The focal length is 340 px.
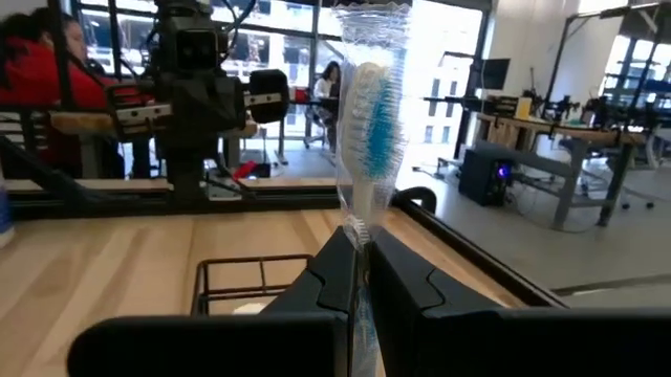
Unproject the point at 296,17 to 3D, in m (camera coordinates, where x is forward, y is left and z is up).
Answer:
(4.079, 0.448, 2.019)

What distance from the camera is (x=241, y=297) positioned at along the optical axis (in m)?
0.347

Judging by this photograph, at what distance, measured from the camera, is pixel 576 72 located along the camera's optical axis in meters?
3.505

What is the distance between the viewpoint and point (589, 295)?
6.276 feet

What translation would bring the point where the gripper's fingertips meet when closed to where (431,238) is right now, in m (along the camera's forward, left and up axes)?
(0.411, -0.139, -0.063)

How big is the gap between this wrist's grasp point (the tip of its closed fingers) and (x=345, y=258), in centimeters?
3.0

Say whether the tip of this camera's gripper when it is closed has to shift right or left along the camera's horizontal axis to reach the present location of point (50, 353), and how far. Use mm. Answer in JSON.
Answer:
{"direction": "left", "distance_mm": 228}

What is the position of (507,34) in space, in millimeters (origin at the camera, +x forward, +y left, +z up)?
(4644, -2399, 2078)

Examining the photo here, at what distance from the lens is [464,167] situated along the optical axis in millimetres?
3340

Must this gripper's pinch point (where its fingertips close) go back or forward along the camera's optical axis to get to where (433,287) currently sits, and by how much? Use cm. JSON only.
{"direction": "back", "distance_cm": 4.2}

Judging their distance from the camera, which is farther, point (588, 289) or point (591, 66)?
point (591, 66)

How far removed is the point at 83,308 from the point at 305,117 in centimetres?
379.5

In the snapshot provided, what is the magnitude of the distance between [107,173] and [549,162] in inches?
122.45

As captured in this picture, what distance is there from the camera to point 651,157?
324.6 cm

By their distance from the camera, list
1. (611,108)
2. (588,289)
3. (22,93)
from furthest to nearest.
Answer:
(611,108) → (588,289) → (22,93)

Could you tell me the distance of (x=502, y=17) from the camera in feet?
15.057

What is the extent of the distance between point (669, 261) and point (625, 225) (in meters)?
0.610

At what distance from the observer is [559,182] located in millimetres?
2977

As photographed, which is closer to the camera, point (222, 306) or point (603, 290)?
point (222, 306)

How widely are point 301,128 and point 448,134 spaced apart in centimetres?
214.8

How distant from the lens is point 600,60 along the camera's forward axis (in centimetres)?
352.9

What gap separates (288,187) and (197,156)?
17.2cm

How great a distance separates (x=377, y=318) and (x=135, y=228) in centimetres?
46.8

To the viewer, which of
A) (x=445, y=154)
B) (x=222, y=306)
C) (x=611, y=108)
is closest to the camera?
(x=222, y=306)

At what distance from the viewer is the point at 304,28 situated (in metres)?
4.140

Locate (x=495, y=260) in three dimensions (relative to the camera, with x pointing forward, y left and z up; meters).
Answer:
(0.435, -0.208, -0.096)
